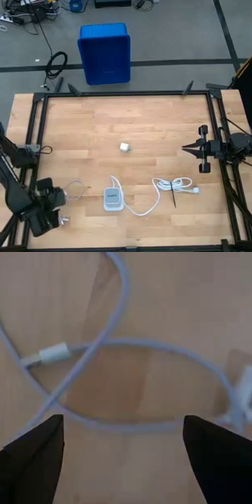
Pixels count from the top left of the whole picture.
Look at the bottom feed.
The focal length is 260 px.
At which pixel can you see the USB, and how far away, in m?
[54, 353], 0.155 m

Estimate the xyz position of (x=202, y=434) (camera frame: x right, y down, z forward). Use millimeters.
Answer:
(25, 19, 92)

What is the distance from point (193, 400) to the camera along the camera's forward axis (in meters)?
0.16

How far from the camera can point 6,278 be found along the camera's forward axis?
6.02 inches

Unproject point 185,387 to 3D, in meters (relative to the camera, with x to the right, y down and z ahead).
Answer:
(0.035, 0.006, 0.162)

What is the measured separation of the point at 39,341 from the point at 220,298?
10.9 centimetres

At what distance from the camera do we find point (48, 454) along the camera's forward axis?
7.9cm

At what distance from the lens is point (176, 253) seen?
15.5 centimetres

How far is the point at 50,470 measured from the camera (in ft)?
0.27

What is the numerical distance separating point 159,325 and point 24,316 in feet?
0.27

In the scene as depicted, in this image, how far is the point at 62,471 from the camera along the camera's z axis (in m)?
0.16

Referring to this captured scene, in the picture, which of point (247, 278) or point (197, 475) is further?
point (247, 278)

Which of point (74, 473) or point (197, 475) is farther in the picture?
point (74, 473)

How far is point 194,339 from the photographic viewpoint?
0.16 m

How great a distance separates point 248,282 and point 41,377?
5.24 inches

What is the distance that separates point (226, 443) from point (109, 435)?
0.09 m

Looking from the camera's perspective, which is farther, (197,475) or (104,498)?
(104,498)

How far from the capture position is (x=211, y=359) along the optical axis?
6.34 inches
